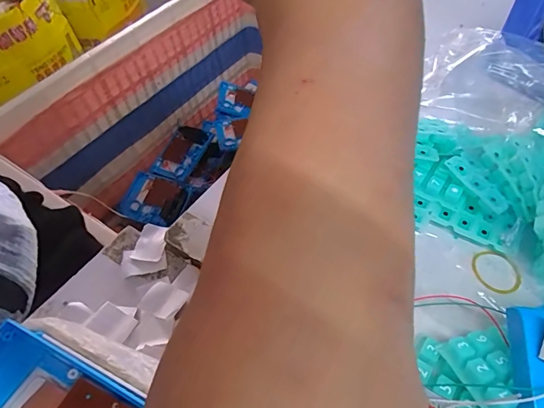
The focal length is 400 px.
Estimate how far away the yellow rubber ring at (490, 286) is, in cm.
27.1
